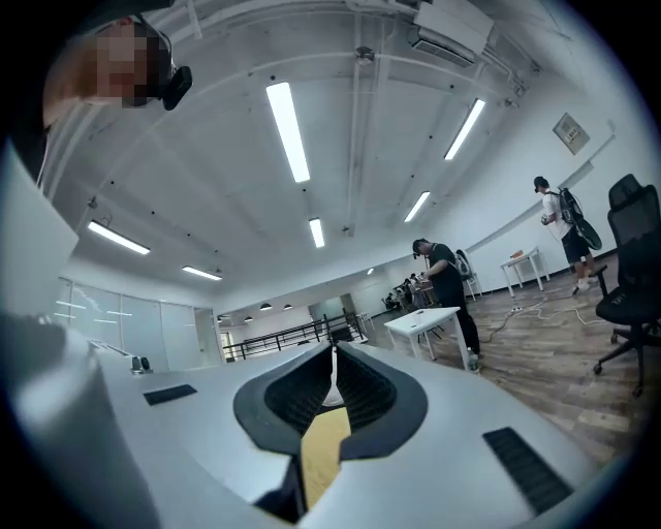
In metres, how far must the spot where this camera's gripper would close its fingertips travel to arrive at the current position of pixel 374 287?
6.45

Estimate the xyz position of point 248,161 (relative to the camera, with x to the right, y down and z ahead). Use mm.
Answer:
(-1354, -1639, 2013)

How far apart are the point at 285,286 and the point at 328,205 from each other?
2.79m

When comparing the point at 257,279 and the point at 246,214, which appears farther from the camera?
the point at 257,279

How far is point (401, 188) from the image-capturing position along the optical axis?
11.627 feet

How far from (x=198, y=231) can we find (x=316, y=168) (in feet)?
9.75

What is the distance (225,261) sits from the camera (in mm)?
4356

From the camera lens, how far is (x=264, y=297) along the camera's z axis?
15.163 ft

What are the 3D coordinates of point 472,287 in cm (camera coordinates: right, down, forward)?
(423.7, 69.0, 381.2)

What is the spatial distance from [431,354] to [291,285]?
404.4 cm

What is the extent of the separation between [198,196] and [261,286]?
3.20 m

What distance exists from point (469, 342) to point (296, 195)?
12.226 feet

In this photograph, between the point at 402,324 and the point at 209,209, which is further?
the point at 209,209

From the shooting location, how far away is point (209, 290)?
4391mm

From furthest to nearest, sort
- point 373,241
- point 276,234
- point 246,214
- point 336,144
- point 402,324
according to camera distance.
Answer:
1. point 373,241
2. point 276,234
3. point 246,214
4. point 336,144
5. point 402,324

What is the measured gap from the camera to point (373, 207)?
4059mm

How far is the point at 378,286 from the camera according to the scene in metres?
6.30

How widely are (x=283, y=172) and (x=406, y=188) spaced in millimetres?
2999

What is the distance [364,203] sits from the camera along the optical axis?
367.2cm

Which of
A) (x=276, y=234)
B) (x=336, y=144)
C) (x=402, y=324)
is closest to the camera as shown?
(x=402, y=324)

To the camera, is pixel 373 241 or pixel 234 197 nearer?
pixel 234 197

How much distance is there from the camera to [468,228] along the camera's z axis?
11.256 ft

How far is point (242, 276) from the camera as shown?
4761mm

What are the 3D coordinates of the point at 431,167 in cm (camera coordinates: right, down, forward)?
(228.3, -228.9, 295.6)

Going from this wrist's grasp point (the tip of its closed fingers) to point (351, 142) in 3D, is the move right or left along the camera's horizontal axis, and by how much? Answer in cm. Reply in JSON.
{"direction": "right", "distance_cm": 28.8}

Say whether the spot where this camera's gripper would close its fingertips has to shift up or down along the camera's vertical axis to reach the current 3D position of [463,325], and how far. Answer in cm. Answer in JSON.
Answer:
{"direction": "down", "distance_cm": 65.9}

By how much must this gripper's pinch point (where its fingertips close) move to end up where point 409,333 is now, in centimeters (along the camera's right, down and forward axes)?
(67.9, 55.3, 113.7)
